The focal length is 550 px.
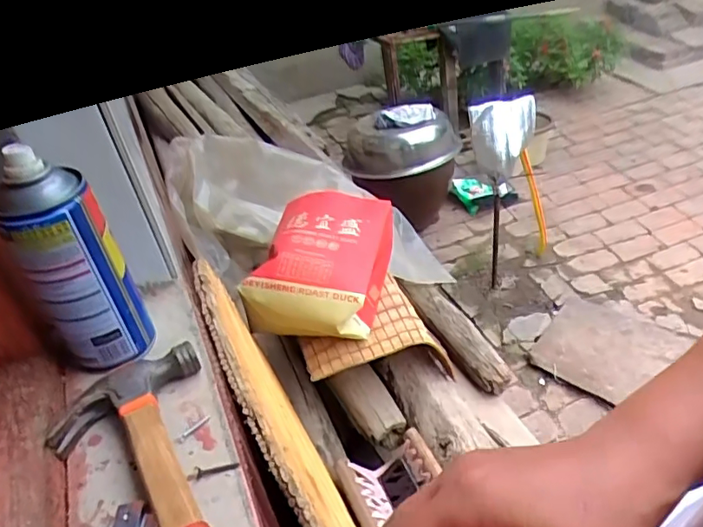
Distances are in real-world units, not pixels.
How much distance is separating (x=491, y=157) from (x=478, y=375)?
933 millimetres

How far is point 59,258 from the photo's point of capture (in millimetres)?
413

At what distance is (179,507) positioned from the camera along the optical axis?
13.65 inches

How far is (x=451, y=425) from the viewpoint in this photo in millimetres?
1154

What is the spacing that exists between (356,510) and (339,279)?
46.7cm

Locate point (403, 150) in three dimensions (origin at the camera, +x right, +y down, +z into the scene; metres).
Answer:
(0.266, -0.572, 2.783)

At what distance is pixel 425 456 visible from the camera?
109.9 cm

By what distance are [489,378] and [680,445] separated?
154.6 cm

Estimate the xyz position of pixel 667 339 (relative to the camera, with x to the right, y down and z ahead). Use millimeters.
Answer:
(1274, 305, 2132)

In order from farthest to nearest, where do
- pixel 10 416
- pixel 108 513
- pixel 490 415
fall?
pixel 490 415
pixel 10 416
pixel 108 513

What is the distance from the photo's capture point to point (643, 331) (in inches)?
85.58

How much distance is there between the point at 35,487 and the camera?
38.0 centimetres

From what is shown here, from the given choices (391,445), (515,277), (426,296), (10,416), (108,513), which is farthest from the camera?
(515,277)

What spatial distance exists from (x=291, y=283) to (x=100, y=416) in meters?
0.724

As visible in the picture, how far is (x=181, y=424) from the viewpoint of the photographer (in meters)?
0.435

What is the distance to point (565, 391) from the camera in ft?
6.779

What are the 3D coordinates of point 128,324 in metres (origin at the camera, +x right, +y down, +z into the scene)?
(-0.181, 0.050, 0.470)

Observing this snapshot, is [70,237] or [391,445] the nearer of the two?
[70,237]

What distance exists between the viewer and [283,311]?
114.4 centimetres

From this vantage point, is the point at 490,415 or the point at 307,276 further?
the point at 490,415

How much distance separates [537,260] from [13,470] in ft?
8.769

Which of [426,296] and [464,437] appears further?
[426,296]

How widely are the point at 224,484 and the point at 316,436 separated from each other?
88.8cm
